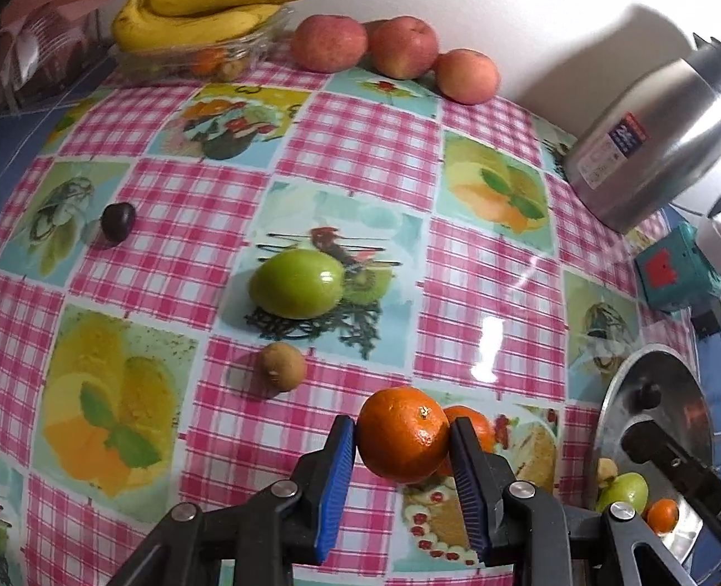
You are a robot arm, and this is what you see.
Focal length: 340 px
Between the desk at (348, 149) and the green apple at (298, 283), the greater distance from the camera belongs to the desk.
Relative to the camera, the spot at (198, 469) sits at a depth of 15.3 cm.
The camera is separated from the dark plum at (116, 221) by 18.3 cm.
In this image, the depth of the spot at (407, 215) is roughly 24.6 cm.
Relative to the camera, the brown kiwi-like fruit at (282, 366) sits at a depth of 16.5 cm.
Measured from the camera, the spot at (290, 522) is 6.4 cm away.
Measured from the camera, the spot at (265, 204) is 22.8 cm away.
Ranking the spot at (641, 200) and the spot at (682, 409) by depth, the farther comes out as the spot at (641, 200).
